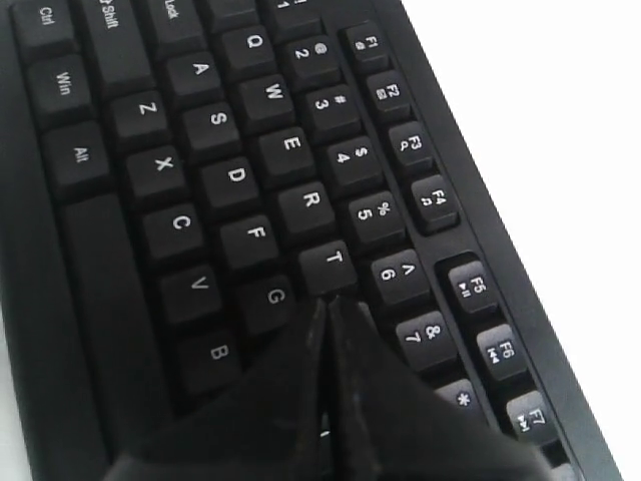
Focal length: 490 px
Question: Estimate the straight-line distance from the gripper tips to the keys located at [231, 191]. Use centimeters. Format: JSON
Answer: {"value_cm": 5.6}

